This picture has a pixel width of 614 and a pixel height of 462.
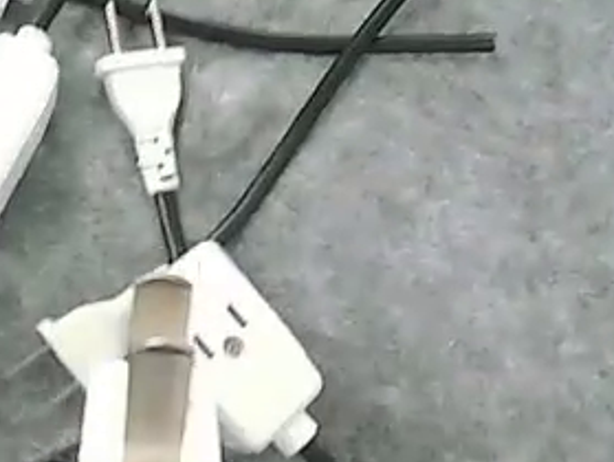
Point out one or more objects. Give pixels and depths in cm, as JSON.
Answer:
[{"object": "small plug", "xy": [144, 89], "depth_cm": 27.0}, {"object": "white two-prong plug", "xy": [144, 460], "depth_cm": 11.8}, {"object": "white socket", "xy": [247, 359], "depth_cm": 24.2}]

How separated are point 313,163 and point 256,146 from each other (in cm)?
1.7

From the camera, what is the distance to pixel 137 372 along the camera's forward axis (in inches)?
4.64

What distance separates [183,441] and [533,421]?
187mm

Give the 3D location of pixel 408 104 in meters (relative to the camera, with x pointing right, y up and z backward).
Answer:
(0.030, 0.037, -0.301)

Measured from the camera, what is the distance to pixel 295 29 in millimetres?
298

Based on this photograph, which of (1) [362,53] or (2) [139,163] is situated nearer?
(2) [139,163]

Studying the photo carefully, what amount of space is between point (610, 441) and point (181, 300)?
20.5 cm

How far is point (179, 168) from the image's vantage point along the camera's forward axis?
0.278 meters

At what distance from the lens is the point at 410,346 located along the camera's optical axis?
0.931 ft

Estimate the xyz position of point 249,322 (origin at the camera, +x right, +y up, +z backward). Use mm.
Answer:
(-14, -23, -245)

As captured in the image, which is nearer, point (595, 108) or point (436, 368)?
point (436, 368)

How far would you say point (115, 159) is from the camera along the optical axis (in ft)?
0.898

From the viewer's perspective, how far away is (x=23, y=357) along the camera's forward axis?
25.5 cm

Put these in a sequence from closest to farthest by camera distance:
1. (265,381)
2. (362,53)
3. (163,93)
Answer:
(265,381)
(163,93)
(362,53)

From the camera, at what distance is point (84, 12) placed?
0.281 meters

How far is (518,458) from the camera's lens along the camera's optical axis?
0.285 m
